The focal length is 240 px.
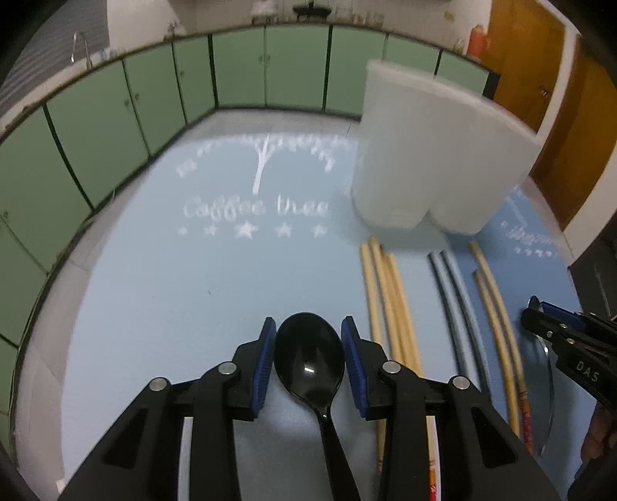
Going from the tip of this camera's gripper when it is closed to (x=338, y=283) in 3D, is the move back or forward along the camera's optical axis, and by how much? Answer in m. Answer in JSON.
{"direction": "forward", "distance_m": 0.029}

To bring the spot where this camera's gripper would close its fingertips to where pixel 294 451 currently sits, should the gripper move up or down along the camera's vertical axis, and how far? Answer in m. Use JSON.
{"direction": "down", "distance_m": 0.067}

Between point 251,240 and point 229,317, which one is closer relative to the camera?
point 229,317

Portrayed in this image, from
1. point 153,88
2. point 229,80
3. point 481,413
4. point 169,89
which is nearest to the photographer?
point 481,413

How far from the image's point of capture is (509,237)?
0.666 ft

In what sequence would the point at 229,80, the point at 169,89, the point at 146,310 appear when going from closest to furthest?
the point at 146,310, the point at 169,89, the point at 229,80

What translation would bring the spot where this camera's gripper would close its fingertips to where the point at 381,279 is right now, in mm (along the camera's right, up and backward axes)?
(51, 23, -30)

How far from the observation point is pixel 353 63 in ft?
3.796

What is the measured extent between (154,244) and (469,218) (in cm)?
28.4

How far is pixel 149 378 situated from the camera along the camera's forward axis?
112 mm

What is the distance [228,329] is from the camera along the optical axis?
137mm

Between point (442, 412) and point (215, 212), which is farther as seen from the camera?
point (215, 212)

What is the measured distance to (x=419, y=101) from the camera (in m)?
0.100

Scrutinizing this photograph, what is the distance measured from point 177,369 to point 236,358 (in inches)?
2.53

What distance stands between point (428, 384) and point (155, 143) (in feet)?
5.445

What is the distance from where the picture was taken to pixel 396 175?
0.494 ft

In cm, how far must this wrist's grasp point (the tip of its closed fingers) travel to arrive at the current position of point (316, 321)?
1.0

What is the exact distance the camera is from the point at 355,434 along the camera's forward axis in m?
0.104

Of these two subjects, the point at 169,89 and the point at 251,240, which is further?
the point at 169,89

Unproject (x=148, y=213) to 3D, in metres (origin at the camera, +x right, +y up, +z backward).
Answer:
(-0.158, 0.048, -0.192)

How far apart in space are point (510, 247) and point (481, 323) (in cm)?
12.4

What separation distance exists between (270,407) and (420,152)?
0.180 m

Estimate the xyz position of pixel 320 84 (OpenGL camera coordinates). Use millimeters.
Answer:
(85, 1278, -1352)

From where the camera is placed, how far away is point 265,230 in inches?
7.21

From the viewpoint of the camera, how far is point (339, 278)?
16.2 centimetres

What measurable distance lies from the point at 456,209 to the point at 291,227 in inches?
5.79

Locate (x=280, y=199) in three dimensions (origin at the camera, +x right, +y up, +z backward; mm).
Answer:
(-25, 56, -204)
